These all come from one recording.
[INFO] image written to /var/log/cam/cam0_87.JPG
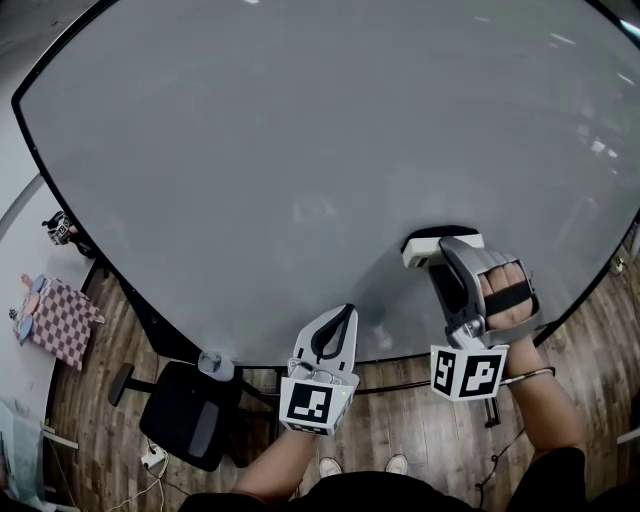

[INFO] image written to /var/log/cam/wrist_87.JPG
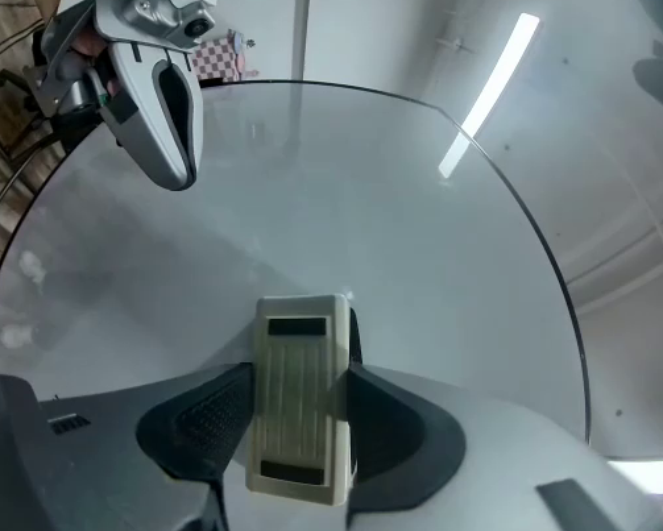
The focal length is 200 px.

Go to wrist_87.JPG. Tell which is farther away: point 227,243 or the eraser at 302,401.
point 227,243
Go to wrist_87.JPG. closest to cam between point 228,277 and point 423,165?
point 228,277
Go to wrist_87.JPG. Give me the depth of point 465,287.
~167 millimeters
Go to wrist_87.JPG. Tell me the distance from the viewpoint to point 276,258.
~142 millimeters
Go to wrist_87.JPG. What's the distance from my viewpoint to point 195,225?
~140 millimeters
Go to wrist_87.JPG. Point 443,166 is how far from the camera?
~252 millimeters
